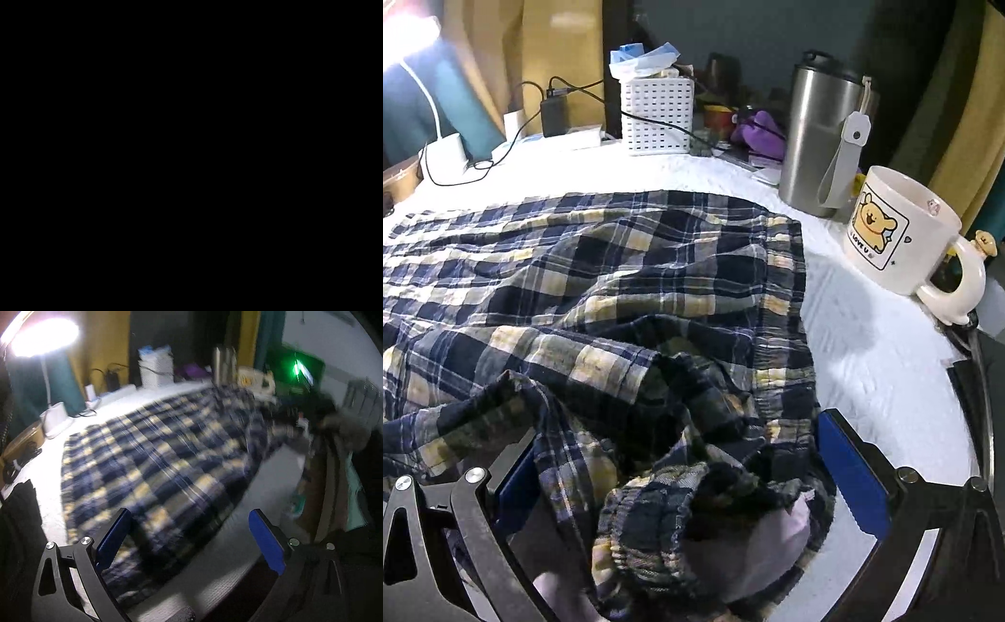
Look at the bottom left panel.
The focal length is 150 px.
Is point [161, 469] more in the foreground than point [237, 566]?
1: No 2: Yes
1
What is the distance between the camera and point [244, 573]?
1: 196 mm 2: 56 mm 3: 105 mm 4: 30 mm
3
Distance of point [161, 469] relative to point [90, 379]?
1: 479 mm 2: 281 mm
1
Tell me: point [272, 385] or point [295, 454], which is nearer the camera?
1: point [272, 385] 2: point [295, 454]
2
